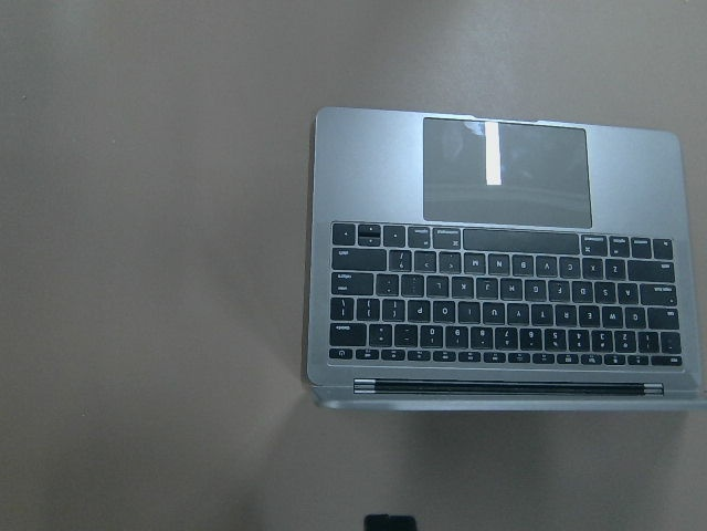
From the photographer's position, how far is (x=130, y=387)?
1.179 ft

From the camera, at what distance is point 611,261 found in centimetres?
40.3

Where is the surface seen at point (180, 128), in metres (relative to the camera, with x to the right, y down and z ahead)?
(-0.133, -0.107, 0.395)

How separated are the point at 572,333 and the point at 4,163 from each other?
441mm

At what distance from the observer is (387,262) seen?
385 mm

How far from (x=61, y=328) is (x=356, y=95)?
281 mm

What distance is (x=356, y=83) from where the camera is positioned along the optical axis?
0.417 m

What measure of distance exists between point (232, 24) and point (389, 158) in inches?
6.63

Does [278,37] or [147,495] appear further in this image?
[278,37]

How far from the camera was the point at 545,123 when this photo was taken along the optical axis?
41.9cm

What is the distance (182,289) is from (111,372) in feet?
0.245

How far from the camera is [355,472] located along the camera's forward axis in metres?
0.365

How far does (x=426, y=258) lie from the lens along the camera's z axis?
15.25 inches

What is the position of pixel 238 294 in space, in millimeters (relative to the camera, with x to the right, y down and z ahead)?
(-85, 19, 378)

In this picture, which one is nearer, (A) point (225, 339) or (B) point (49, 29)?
(A) point (225, 339)

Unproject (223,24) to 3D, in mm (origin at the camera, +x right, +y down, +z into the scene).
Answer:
(-105, -196, 414)

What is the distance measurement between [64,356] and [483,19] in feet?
1.393

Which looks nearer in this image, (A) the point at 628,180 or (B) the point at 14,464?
(B) the point at 14,464

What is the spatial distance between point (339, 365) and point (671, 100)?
1.207ft

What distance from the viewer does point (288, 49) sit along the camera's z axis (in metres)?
0.416

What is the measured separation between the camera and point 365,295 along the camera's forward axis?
1.243 ft
